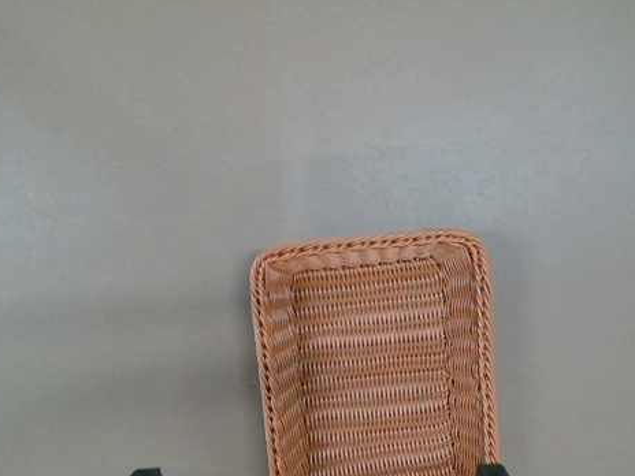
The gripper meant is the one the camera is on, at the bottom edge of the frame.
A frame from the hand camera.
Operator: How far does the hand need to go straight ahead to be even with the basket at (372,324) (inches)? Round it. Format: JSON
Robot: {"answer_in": 17}
